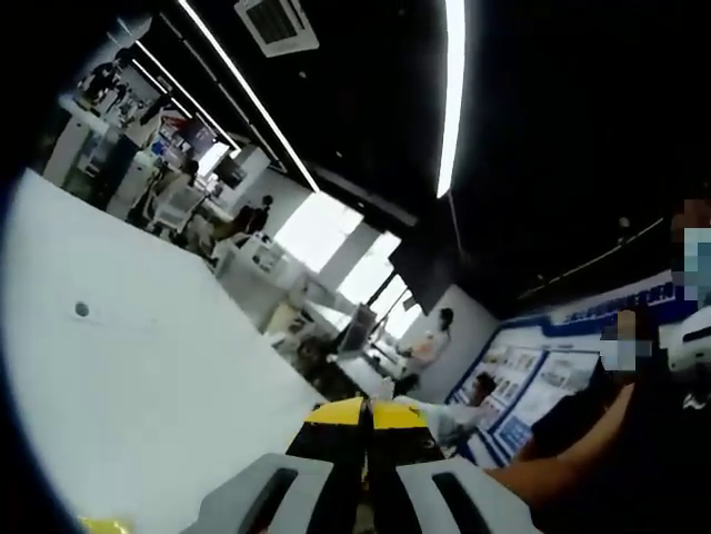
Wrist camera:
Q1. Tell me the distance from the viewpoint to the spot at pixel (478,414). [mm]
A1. About 1529 millimeters

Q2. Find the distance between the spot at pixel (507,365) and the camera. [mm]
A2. About 2675 millimeters

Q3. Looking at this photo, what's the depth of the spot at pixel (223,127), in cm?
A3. About 439.9 centimeters

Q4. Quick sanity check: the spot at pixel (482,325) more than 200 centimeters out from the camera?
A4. Yes

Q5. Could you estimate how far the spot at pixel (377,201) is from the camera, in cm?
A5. About 422.1 centimeters

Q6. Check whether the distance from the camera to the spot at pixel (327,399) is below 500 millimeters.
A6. No

